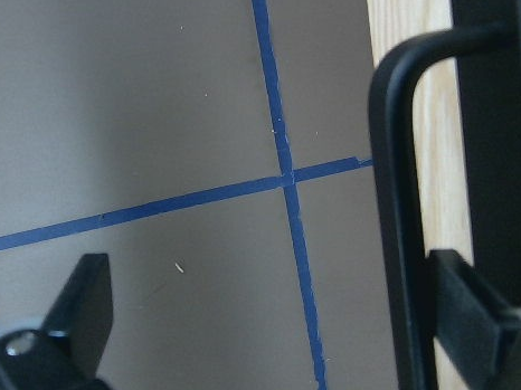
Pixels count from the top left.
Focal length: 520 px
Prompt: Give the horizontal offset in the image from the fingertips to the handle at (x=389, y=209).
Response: Right: 3.0 cm.

